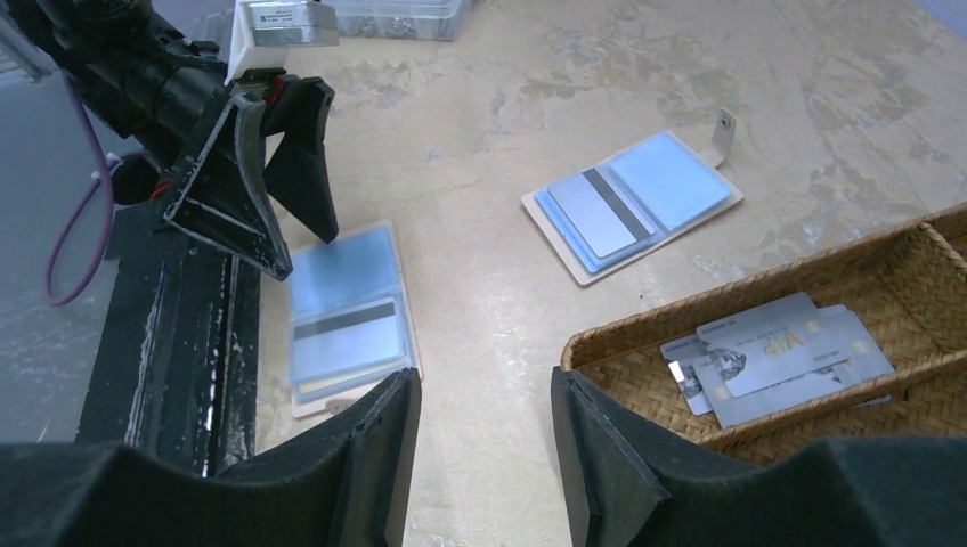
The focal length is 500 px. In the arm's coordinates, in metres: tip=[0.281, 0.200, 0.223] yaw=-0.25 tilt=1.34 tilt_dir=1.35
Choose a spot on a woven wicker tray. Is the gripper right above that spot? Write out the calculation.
Woven wicker tray: pixel (730, 299)
Where the gripper would land: (533, 517)
Gap right in the picture ≈ 0.143 m
Gap up in the picture ≈ 0.120 m
Picture right, in the arm's axes = (cos(yaw), sin(yaw)) = (cos(-0.25), sin(-0.25)) = (0.969, -0.247)
Picture up, in the arm's axes = (-sin(yaw), cos(yaw)) = (0.247, 0.969)
Move = gap right × picture right + gap up × picture up = 0.143 × (0.969, -0.247) + 0.120 × (0.247, 0.969) = (0.168, 0.081) m
Goal = tip + move = (0.281, 0.200) + (0.168, 0.081) = (0.449, 0.281) m
Distance to move = √(0.168² + 0.081²) = 0.187 m
Lined up (within 0.02 m)? 0.187 ≥ 0.02, so no
